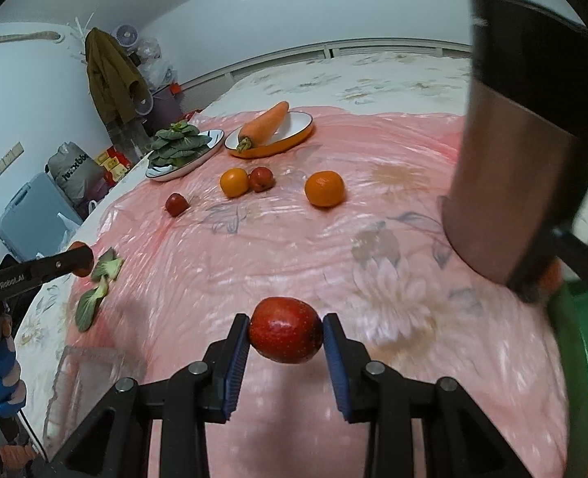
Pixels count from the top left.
I'd like the distance from the camera to the spot at pixel <321, 400>. Measure in cm.
13.5
Give me the range from the camera to the spot at pixel <308, 268>. Measure in cm.
21.8
Depth order question: does the spot at pixel <314, 286> come after the spot at pixel <285, 247> going away from the camera? Answer yes or no.
no
From where this photo was taken, how far away is the spot at pixel <399, 390>? Measure in cm.
6.1
Say the depth of the spot at pixel <355, 215>. Measure in cm.
25.3
Find the depth of the spot at pixel <469, 259>. Measure in cm.
19.3
The spot at pixel <469, 259> from the spot at pixel <321, 400>, distance? Measure in cm.
17.9
